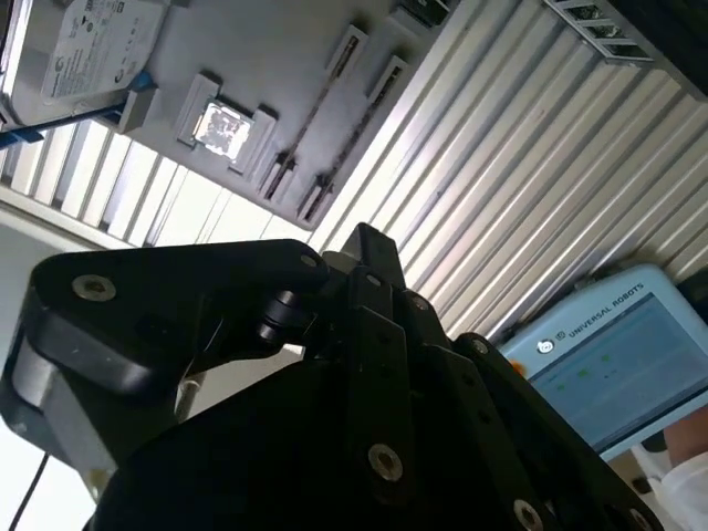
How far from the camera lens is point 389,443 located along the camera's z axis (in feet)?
0.220

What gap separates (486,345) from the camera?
0.392 feet

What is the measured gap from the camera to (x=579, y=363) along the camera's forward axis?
442 mm

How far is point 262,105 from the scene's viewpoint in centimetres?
33.2

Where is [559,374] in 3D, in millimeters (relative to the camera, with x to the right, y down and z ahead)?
(213, 113, 449)

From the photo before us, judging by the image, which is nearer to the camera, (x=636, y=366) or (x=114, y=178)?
(x=114, y=178)

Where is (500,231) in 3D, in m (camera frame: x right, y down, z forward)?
(0.136, -0.030, 0.403)

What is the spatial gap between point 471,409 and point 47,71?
242 mm

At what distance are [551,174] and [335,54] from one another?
0.690ft

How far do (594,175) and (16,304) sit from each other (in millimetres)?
547

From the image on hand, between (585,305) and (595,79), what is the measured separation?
0.199m

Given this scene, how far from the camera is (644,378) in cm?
45.3

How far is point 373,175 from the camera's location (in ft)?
1.223

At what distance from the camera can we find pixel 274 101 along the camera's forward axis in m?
0.331

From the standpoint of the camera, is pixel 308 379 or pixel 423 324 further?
pixel 423 324

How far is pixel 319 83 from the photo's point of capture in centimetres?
32.7

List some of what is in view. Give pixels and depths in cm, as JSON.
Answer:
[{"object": "ram", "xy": [314, 116], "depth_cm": 33.8}]

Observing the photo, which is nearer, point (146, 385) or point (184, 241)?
point (146, 385)
